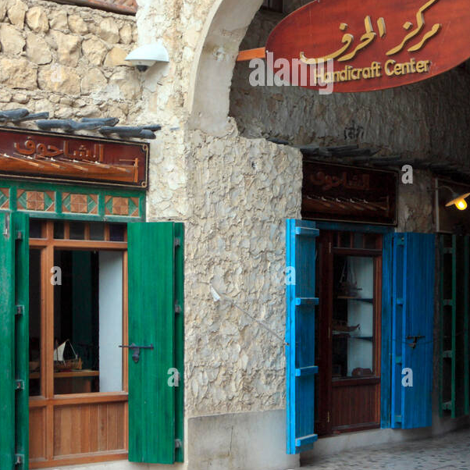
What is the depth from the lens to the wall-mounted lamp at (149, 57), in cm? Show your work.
Edges: (125, 63), (165, 48)
Real size parallel to the image plane ~ 35.8 cm
Apparent size = sqrt((165 - 125)**2 + (63 - 48)**2) = 43 px
Focal length ~ 1170 px
Depth = focal length * real size / apparent size = 1170 * 35.8 / 43 = 974.1 cm
